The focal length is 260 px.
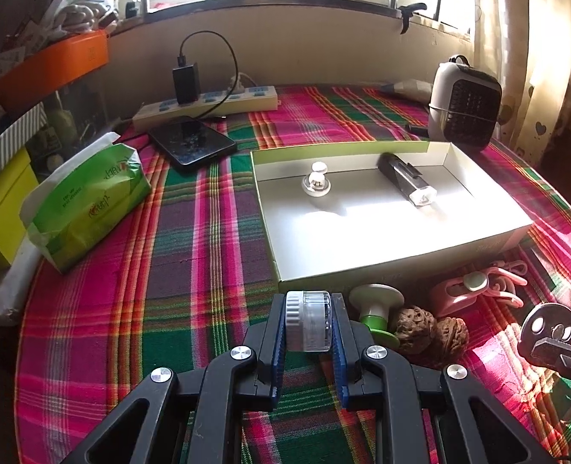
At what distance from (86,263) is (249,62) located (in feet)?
1.625

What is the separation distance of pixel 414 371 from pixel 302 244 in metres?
0.140

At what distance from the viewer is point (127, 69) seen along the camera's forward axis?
406 millimetres

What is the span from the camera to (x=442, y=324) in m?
0.132

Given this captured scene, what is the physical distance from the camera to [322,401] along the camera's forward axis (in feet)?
0.406

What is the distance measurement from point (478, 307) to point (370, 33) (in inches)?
23.58

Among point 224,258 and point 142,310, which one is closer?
point 142,310

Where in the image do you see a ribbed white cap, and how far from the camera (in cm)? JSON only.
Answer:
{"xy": [294, 322], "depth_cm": 10.2}

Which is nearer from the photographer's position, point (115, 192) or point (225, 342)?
point (225, 342)

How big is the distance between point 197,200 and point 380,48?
559mm

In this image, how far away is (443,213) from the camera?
226 mm

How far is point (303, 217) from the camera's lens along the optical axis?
0.725 ft

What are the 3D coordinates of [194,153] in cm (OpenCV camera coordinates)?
(-10.8, -9.2, 28.9)

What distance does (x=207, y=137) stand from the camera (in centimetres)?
31.9

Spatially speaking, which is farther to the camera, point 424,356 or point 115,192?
point 115,192

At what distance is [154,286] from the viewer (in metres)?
0.177

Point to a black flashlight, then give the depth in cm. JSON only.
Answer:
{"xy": [408, 180], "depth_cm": 23.0}

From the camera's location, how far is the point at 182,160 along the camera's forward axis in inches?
11.04

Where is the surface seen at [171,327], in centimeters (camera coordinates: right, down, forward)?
(-7.7, 6.3, 15.5)
